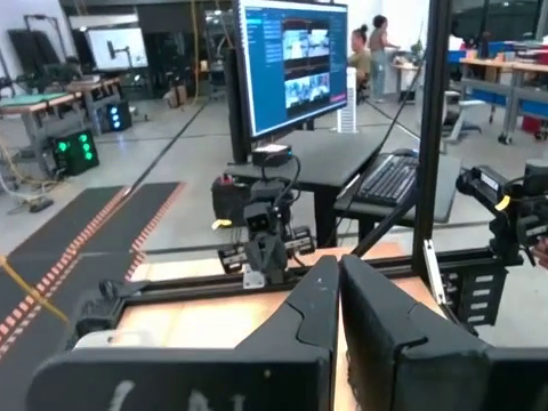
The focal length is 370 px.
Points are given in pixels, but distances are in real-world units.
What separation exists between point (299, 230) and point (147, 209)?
9.912 feet

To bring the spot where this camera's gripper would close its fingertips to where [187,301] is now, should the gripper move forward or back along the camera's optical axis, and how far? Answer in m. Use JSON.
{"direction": "forward", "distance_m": 0.808}

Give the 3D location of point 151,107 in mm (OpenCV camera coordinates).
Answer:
(-2221, -1783, 7008)

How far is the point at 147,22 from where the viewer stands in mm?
6018

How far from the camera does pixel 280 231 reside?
2.425ft

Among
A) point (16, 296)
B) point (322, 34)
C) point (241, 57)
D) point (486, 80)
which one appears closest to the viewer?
point (241, 57)

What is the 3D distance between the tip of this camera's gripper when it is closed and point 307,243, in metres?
0.626

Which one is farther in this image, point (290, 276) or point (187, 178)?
point (187, 178)

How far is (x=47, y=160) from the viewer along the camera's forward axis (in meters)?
4.580

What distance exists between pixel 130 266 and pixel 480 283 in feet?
7.569

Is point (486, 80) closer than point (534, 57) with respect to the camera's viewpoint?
No

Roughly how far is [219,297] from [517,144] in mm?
5047

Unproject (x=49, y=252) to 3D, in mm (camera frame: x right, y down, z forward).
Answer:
(-1669, 356, 2917)

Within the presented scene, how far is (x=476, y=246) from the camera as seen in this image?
8.496 feet

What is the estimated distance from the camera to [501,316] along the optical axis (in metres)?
1.944

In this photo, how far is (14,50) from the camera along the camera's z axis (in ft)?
16.179

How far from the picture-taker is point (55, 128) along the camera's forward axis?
4.638m

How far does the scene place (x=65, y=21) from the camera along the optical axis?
5.576m

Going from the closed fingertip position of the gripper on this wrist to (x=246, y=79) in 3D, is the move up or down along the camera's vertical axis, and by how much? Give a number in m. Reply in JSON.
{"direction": "up", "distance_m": 0.402}

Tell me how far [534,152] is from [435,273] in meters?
4.521

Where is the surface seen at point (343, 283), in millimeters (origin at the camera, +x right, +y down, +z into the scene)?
(17, 19, 91)

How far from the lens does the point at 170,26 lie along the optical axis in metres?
6.123

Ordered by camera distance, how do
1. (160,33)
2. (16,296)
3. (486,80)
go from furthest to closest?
(160,33) > (486,80) > (16,296)

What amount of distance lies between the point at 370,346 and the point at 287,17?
4.362ft

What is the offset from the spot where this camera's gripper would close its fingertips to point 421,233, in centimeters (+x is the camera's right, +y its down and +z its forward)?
(34.0, 4.8, 76.2)

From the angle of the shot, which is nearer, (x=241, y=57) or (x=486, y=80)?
(x=241, y=57)

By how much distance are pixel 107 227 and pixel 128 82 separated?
149.41 inches
